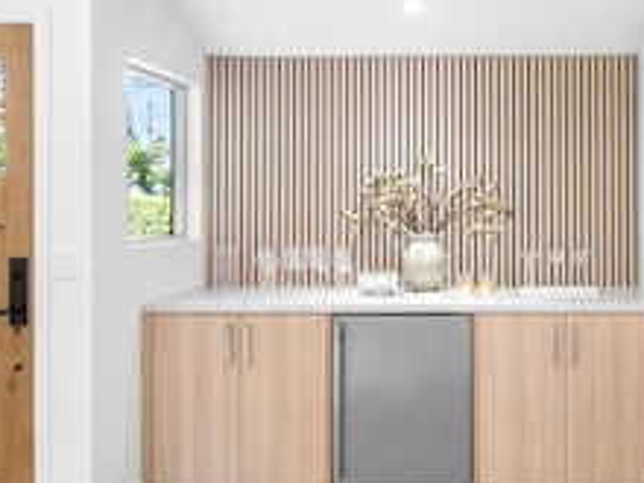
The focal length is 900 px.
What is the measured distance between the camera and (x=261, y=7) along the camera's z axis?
14.1 ft

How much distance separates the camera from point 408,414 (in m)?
3.94

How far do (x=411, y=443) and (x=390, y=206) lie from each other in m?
1.19

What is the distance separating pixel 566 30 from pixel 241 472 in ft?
8.27

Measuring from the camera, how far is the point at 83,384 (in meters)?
3.73

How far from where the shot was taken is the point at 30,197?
3.75 m

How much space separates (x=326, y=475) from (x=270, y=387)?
45 cm

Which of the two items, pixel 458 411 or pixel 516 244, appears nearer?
pixel 458 411

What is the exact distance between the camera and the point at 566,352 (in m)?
3.78

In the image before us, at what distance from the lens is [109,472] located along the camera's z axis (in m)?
3.91

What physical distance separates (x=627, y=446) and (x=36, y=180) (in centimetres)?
262

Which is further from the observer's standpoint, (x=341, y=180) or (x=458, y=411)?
(x=341, y=180)

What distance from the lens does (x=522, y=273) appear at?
461cm

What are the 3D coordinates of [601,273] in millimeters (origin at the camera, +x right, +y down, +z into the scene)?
(1460, 173, 4530)

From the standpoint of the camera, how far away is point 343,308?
3941 mm

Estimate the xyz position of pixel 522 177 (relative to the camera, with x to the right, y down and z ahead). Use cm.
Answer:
(105, -33, 457)

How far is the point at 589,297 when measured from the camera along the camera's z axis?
4.05 metres

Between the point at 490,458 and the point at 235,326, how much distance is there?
123 cm

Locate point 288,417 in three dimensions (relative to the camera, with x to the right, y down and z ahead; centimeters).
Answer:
(-12, 75, 404)

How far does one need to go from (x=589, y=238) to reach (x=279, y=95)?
179 centimetres
